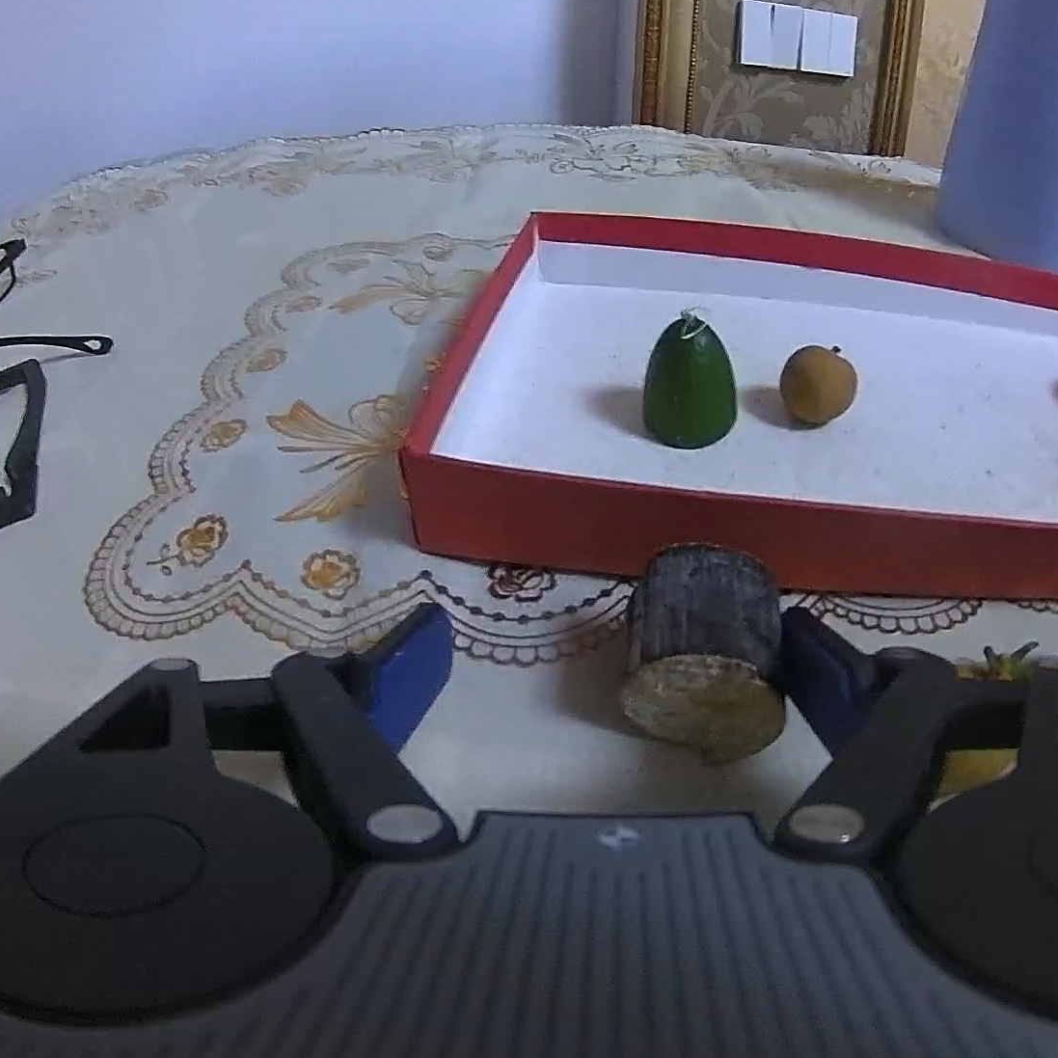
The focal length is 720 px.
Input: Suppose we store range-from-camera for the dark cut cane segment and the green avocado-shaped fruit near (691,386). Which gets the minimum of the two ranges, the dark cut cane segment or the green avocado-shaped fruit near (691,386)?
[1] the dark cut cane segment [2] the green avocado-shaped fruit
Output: [1] the dark cut cane segment
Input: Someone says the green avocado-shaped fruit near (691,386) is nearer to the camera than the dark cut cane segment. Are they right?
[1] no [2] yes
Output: [1] no
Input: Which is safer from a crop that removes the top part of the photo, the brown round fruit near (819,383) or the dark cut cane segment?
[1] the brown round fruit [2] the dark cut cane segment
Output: [2] the dark cut cane segment
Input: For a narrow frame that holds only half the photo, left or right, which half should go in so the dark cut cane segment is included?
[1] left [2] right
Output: [2] right
